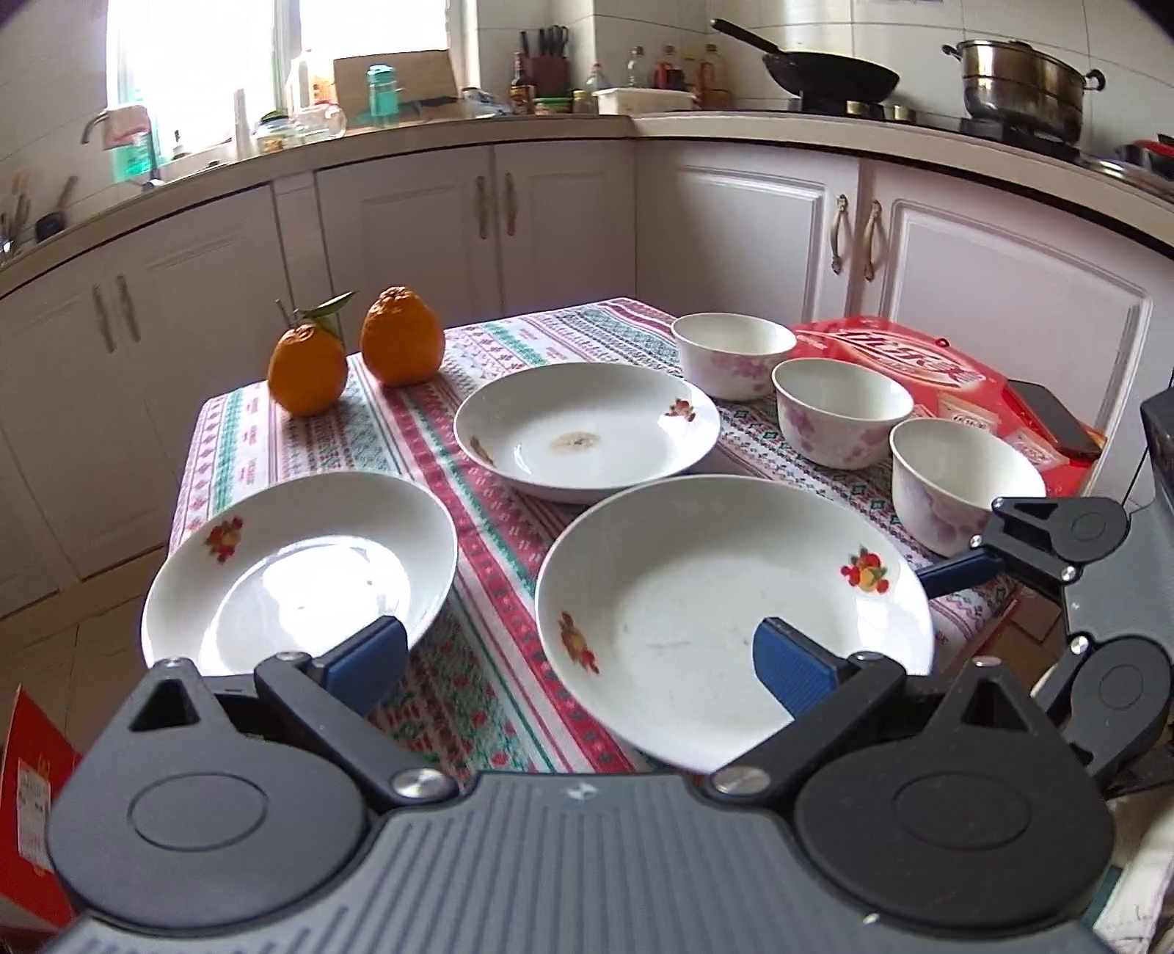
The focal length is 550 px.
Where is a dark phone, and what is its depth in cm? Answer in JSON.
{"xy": [1037, 402], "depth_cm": 47.5}
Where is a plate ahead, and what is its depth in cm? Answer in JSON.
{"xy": [577, 432], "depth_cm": 40.9}
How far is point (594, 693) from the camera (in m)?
0.20
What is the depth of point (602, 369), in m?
0.44
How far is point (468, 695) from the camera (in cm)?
22.7
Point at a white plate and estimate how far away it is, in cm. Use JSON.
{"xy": [654, 594], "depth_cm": 26.6}
